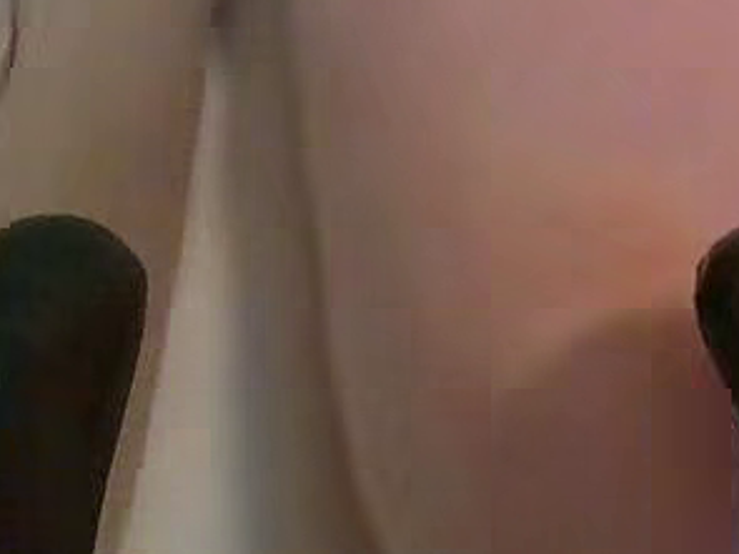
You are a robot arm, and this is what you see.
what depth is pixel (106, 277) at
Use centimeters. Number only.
9.0
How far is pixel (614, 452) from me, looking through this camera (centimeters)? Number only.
10.7
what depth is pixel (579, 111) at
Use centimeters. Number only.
14.1
